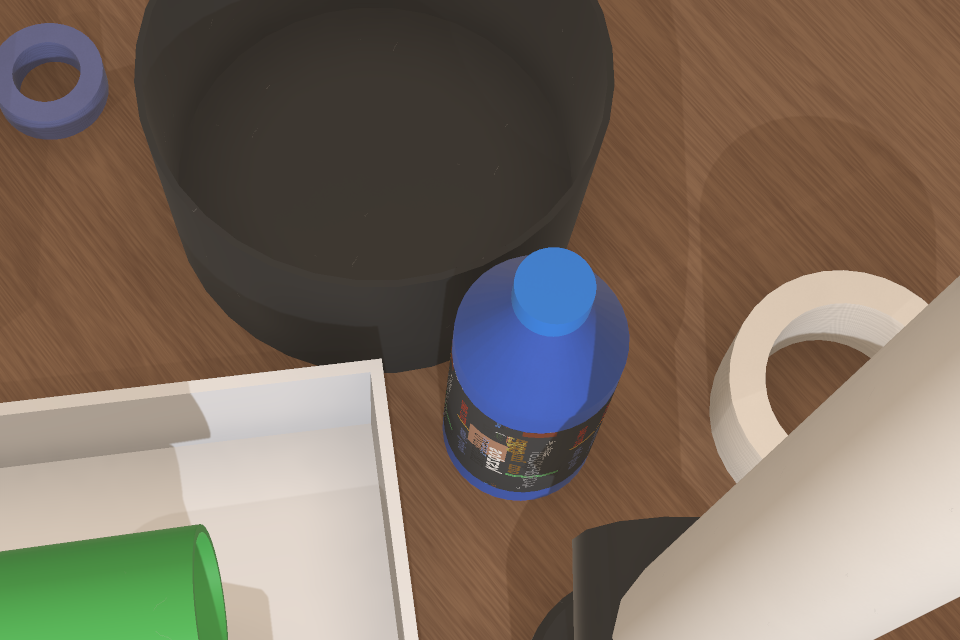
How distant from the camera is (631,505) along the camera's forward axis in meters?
0.773

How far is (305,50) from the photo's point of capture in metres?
0.841

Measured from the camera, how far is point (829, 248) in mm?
824

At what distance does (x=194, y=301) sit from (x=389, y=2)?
0.180m

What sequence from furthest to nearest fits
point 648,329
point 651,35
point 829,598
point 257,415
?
point 651,35 → point 648,329 → point 257,415 → point 829,598

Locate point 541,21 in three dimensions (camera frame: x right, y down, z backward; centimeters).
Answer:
(2.9, -13.9, -79.5)

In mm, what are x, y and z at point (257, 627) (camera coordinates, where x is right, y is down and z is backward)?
(-96, 133, -742)

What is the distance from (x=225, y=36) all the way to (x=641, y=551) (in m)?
0.348

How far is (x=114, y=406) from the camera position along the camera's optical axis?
704 millimetres

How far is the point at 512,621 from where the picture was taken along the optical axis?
2.466ft

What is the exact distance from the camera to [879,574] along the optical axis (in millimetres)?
392

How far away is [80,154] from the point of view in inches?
32.24

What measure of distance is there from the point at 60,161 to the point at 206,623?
257mm

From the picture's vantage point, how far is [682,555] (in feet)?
1.696

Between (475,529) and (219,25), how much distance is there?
0.860 ft

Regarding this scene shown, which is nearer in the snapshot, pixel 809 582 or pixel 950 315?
pixel 950 315

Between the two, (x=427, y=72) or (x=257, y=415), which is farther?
(x=427, y=72)
